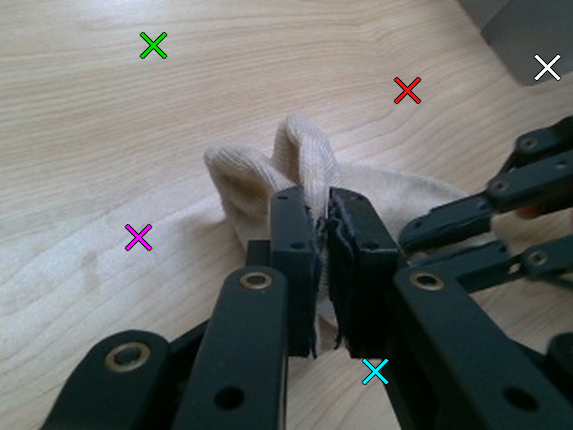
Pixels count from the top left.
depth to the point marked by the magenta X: 158mm.
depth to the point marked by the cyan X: 172mm.
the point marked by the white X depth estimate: 273mm.
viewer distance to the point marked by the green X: 194mm.
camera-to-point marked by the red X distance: 249mm.
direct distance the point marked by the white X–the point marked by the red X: 110mm.
